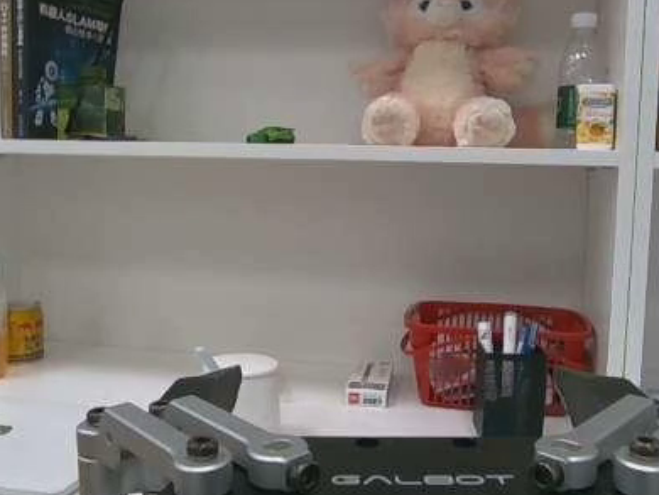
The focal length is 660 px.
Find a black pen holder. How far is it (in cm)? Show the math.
Position in the image: (512, 382)
Edges: (475, 392), (544, 392)
Size in the image = 544 - 475 = 69 px
Physical size ≈ 8.0 cm
Depth = focal length * physical size / size in the image = 660 * 8.0 / 69 = 76.5 cm
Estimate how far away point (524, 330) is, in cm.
82.4
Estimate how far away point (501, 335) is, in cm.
83.4
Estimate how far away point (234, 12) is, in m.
1.068
